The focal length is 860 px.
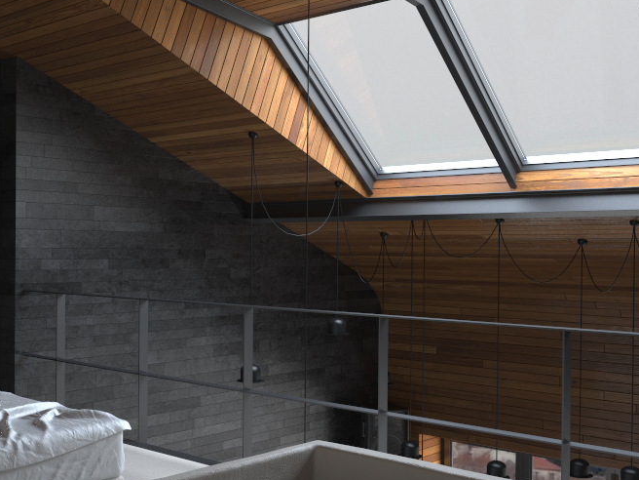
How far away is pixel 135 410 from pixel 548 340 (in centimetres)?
406

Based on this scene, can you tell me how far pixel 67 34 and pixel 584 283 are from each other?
4953 millimetres

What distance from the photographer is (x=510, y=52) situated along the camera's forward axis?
577 centimetres

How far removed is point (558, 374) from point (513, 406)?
597mm

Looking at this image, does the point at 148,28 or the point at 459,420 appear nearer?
the point at 148,28

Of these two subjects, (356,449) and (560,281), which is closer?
(356,449)

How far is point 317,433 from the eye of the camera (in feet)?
29.3

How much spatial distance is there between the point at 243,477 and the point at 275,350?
5.87 m

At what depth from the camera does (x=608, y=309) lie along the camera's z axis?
810 cm

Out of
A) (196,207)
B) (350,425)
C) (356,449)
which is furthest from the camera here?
(350,425)

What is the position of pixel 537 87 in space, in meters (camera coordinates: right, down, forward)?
(1.46, -1.02, 5.91)

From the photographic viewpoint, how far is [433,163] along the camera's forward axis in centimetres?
697

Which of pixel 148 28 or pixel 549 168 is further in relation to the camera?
pixel 549 168

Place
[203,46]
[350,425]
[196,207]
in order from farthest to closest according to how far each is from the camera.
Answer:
[350,425]
[196,207]
[203,46]

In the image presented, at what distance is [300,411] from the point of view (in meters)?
8.73

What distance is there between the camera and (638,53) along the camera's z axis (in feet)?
17.6

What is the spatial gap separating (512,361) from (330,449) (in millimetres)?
6316

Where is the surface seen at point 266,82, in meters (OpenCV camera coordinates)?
(-0.39, -1.15, 6.33)

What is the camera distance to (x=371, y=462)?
2.70 meters

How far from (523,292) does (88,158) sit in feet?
14.2

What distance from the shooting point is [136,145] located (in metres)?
7.12

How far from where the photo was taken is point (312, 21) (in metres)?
6.32

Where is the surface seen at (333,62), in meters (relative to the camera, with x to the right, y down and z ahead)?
(0.10, -1.33, 6.56)
